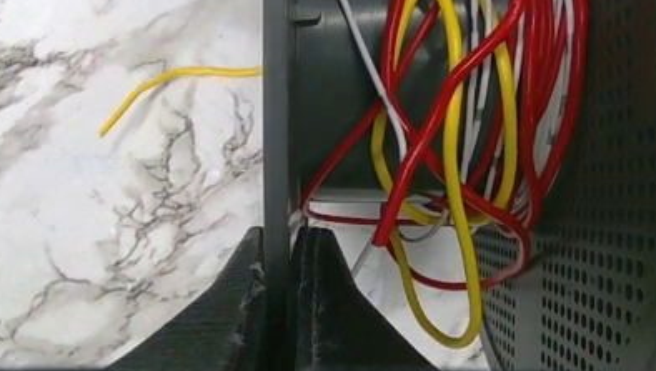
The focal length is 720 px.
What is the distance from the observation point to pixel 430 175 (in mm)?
164

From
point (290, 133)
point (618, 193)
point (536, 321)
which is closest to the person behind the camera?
point (290, 133)

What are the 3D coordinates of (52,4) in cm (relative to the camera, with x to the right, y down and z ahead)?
(-12.3, -8.1, 31.7)

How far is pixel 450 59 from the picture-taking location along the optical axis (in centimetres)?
14.5

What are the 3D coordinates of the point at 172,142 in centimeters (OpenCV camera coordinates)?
(-6.8, -1.9, 31.6)

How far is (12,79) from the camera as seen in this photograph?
32.4cm

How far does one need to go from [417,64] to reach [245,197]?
0.171 m

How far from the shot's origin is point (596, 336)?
0.147 meters

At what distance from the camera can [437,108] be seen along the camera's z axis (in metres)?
0.145

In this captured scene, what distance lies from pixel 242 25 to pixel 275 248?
21.4 cm

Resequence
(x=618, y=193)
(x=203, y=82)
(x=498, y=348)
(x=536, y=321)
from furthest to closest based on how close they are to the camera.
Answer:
(x=203, y=82), (x=498, y=348), (x=536, y=321), (x=618, y=193)

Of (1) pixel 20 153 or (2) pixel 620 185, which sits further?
(1) pixel 20 153

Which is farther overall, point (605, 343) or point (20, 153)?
point (20, 153)

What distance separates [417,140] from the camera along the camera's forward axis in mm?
146

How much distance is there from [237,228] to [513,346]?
157 mm

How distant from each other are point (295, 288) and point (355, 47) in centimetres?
6.6

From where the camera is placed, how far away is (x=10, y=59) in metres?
0.323

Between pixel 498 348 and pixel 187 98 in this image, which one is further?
pixel 187 98

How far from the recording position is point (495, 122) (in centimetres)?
15.6

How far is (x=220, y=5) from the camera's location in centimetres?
30.5

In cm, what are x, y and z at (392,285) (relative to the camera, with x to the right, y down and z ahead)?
(2.7, 4.2, 30.9)

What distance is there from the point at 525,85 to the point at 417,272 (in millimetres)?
164
